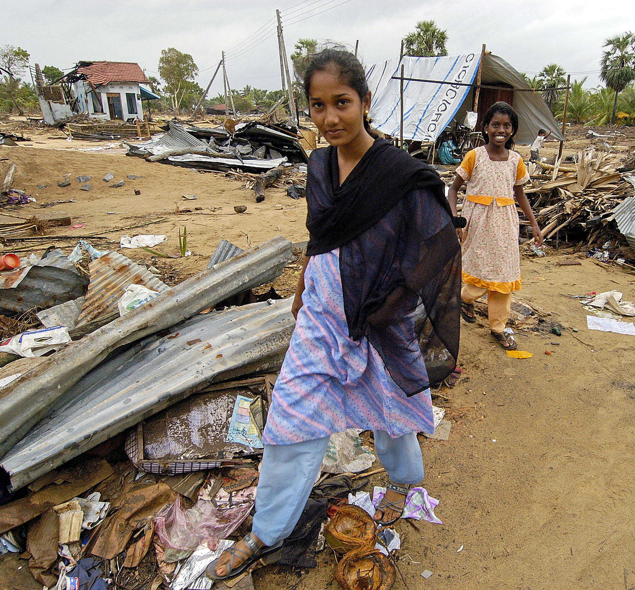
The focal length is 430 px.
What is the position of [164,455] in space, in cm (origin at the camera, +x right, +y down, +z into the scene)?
(-72, 76, 202)

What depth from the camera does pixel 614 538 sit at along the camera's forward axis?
5.89 feet

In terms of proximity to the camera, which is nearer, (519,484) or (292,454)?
(292,454)

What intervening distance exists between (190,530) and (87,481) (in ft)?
1.82

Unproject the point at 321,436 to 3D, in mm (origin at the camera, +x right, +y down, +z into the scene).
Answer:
(13, 473, 1435)

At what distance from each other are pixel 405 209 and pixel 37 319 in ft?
10.0

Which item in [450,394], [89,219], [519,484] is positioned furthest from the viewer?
[89,219]

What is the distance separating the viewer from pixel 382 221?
1.29 m

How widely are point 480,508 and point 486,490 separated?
0.12m

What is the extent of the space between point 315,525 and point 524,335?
2.47m

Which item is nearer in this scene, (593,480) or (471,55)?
(593,480)

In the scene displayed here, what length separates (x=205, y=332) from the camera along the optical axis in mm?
2463

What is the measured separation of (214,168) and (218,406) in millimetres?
11676

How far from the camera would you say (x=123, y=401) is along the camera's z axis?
1972 mm

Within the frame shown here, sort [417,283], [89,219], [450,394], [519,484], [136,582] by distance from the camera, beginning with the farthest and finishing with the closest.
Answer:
[89,219] > [450,394] > [519,484] > [136,582] > [417,283]

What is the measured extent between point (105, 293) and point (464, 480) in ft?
9.03

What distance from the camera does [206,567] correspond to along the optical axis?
162 cm

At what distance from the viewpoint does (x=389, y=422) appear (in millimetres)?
1484

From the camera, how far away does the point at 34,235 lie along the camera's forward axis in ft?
19.6

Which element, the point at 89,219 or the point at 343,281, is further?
the point at 89,219

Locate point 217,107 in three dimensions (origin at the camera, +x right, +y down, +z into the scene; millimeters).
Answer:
(-11204, -20944, 47844)

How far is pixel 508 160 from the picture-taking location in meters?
3.08

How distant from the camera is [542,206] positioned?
655cm
